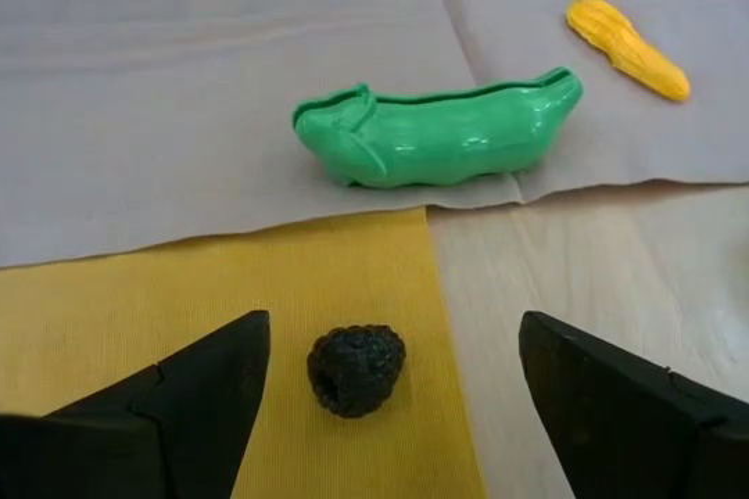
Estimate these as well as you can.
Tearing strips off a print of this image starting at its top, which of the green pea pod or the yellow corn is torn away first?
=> the yellow corn
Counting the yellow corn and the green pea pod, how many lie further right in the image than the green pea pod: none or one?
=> one
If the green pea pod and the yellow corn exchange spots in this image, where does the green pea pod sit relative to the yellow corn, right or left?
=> right
